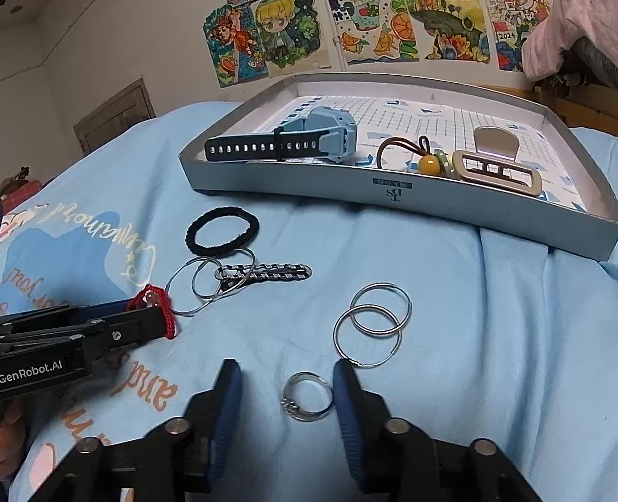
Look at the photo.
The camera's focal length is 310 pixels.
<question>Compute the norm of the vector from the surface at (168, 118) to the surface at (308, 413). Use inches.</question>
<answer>16.2 inches</answer>
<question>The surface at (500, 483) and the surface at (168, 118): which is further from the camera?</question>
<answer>the surface at (168, 118)</answer>
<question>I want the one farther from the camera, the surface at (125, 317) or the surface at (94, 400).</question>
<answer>the surface at (125, 317)</answer>
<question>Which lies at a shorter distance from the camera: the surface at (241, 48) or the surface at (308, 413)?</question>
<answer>the surface at (308, 413)</answer>
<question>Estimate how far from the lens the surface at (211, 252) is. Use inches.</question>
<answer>7.8 inches</answer>
